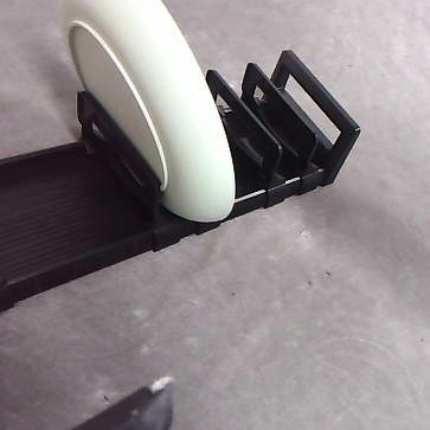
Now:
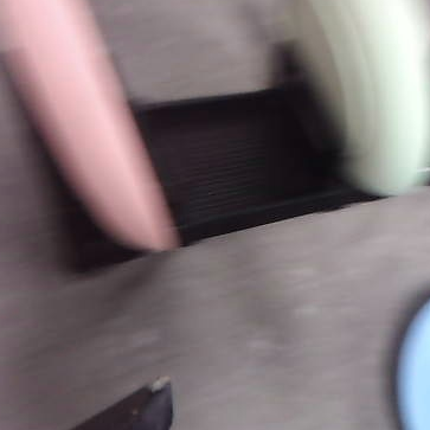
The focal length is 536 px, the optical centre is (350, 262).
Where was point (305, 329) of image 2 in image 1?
[148, 368]
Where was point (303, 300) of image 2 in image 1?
[143, 340]
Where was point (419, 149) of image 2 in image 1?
[221, 174]
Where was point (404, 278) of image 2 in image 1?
[245, 300]
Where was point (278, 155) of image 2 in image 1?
[95, 203]
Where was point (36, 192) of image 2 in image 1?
out of view
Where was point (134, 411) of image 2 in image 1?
on the gripper
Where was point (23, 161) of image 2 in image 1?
out of view
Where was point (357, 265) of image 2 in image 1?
[194, 296]
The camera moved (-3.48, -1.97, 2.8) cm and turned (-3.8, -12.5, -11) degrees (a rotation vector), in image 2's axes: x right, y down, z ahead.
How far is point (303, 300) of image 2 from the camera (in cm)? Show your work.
Same point in image 1: (143, 340)
Lens distortion: small
Without the rotation = (143, 340) rotated by (3.8, 12.5, 11) degrees = (262, 273)
Shift in x = 262 - 303 = -41 px
Pixels from centre = 262 - 350 = -88 px
Depth = (focal length × move right - pixels from centre × move ahead) / shift = (536 × (-3.48) - (-88) × 2.8) / (-41) = (-1865.28 - (-246.4)) / (-41) = -1618.88 / (-41) = 39.5 cm
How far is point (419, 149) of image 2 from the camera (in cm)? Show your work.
Same point in image 1: (221, 174)
Lens distortion: small
Without the rotation = (221, 174) rotated by (3.8, 12.5, 11) degrees = (361, 128)
Shift in x = 361 - 419 = -58 px
Pixels from centre = 361 - 350 = 11 px
Depth = (focal length × move right - pixels from centre × move ahead) / shift = (536 × (-3.48) - 11 × 2.8) / (-58) = (-1865.28 - 30.8) / (-58) = -1896.08 / (-58) = 32.7 cm
